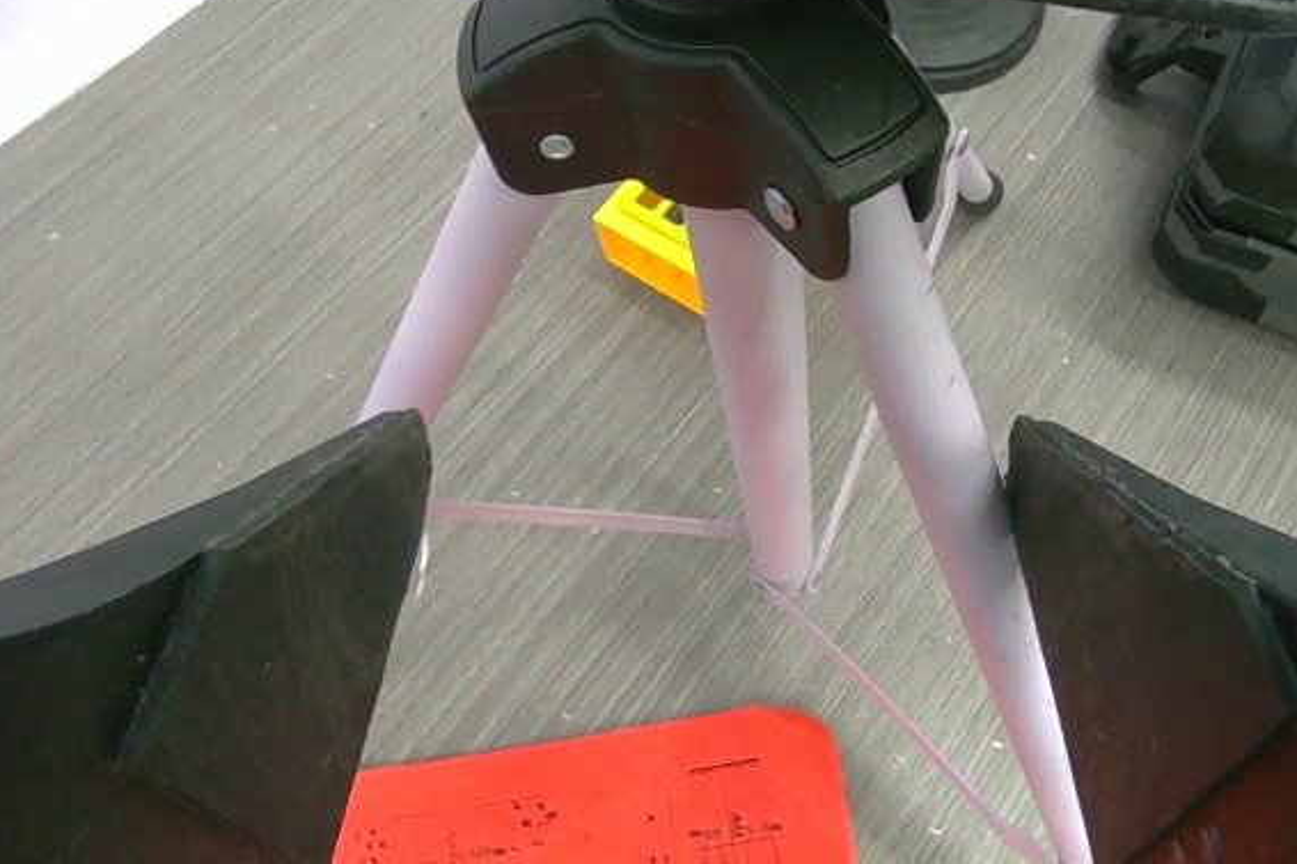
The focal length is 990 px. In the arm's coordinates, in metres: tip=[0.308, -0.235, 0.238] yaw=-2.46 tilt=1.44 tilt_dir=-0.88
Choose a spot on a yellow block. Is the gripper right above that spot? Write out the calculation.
Yellow block: pixel (640, 221)
Spot straight below the gripper: (779, 713)
Error right in the image: about -0.048 m
Error up in the image: about 0.183 m
Image right, in the arm's axes = (cos(yaw), sin(yaw)) = (cos(-2.46), sin(-2.46)) = (-0.777, -0.630)
Image up, in the arm's axes = (-sin(yaw), cos(yaw)) = (0.630, -0.777)
Move = error right * image right + error up * image up = -0.048 * (-0.777, -0.630) + 0.183 * (0.630, -0.777) = (0.153, -0.112) m
Target = tip + move = (0.308, -0.235) + (0.153, -0.112) = (0.461, -0.347) m
Length of the move = sqrt(0.153^2 + (-0.112)^2) = 0.190 m
Lined up (within 0.02 m)? 0.190 >= 0.02, so no
